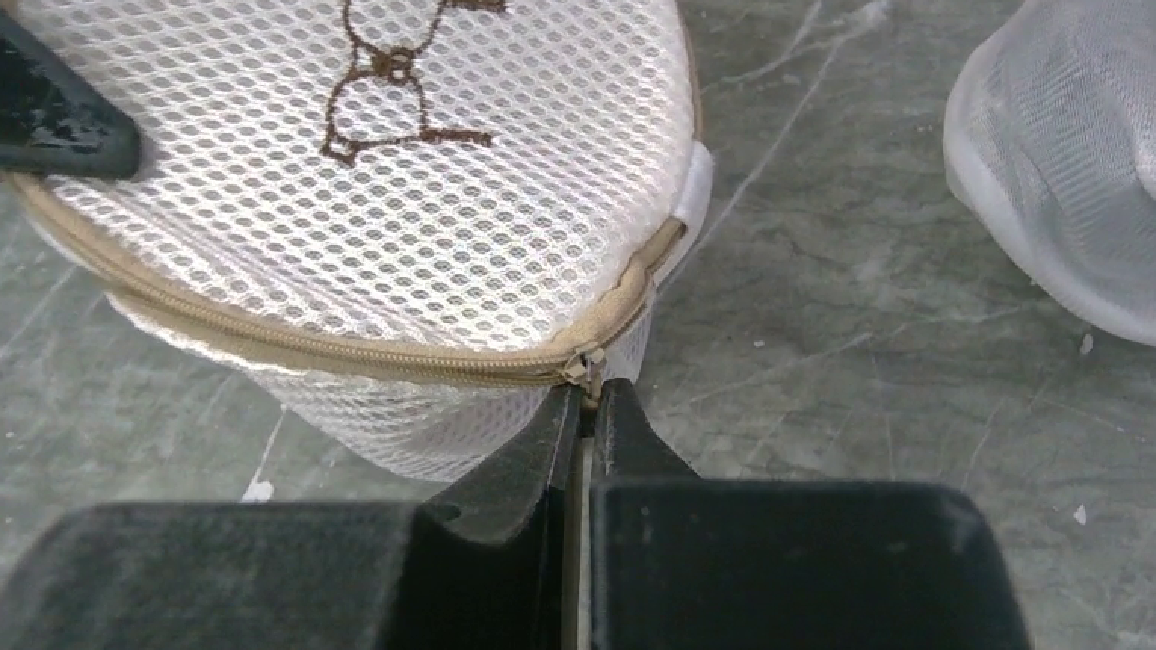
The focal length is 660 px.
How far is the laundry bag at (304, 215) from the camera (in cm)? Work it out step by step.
Real size ~ 14.7 cm
Edges: (27, 215), (703, 215)
Apparent size = 703 - 27 = 676 px
Depth = focal length * real size / apparent size = 660 * 14.7 / 676 = 14.4 cm
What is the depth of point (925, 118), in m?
0.304
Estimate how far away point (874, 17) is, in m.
0.326
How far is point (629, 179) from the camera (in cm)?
15.7
